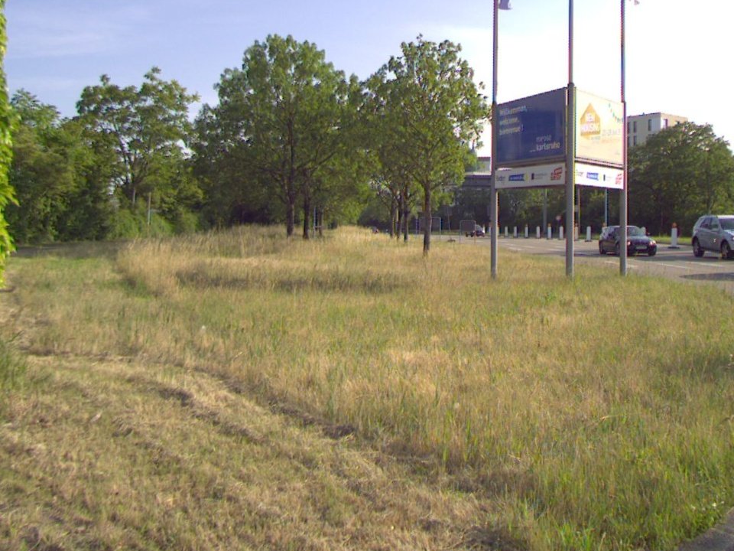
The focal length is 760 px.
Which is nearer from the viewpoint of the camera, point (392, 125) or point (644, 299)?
point (644, 299)

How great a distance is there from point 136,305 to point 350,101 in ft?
81.5

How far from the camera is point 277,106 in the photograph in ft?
116

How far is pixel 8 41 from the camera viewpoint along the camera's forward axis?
567 centimetres

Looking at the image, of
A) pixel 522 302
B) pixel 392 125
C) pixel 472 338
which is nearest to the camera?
pixel 472 338

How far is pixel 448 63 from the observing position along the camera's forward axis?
34.6 meters

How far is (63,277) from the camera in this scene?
1729 cm

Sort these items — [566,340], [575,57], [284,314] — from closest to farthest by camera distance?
[566,340] → [284,314] → [575,57]

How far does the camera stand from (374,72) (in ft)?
113

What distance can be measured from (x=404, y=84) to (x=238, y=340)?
24504mm

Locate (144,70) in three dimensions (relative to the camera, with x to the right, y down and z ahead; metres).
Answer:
(-16.07, -14.19, 53.53)

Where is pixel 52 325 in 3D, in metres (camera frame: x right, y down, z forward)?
(-3.43, 0.52, 8.27)

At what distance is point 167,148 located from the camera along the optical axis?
59.5 m

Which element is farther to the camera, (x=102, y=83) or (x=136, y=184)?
(x=136, y=184)

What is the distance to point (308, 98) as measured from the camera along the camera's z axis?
3839 cm

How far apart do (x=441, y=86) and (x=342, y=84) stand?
5.77 metres

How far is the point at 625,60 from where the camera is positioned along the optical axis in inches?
743

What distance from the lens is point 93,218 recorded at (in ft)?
148

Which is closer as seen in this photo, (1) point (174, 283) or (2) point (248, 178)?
(1) point (174, 283)

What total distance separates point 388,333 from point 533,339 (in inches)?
63.9

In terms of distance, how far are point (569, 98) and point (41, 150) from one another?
112 feet

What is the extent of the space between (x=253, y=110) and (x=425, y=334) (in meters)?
27.4

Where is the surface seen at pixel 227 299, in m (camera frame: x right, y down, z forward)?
(-2.01, 0.33, 10.92)
